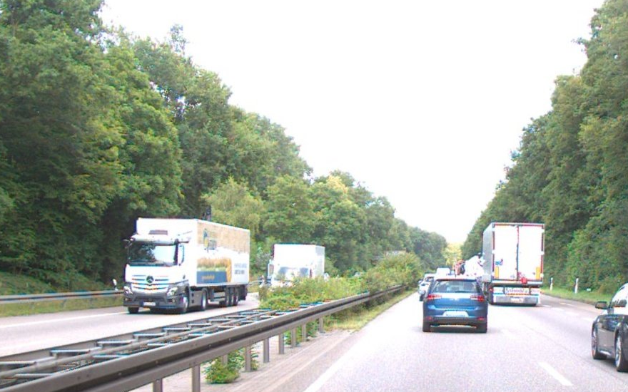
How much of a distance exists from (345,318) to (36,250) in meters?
30.5

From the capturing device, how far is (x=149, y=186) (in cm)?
6706

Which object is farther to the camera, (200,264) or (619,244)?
(619,244)

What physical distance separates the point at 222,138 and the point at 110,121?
15814 millimetres

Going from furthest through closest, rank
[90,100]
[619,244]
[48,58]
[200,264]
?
1. [619,244]
2. [90,100]
3. [200,264]
4. [48,58]

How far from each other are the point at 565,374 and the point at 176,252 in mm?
35412

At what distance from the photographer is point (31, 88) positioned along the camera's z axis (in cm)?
5505

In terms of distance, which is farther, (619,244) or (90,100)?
(619,244)

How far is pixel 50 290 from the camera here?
199 ft

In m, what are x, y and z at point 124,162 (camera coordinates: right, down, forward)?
(-10.44, -1.76, 66.17)

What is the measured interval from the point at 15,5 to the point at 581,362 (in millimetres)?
37315

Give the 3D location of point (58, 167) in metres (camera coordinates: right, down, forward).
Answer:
(-12.24, -1.24, 57.62)

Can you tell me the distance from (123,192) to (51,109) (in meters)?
7.69

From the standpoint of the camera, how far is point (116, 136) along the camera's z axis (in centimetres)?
5968

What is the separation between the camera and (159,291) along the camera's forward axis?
50367mm

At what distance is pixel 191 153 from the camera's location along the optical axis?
78800 millimetres

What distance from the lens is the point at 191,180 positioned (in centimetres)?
7962

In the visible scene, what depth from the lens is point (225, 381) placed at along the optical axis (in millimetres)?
16650

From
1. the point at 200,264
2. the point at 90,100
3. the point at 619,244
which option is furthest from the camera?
the point at 619,244

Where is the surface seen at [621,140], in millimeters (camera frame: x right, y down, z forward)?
(17127, -3044, 63198)

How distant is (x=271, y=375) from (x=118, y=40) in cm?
5197

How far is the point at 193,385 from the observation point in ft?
54.9
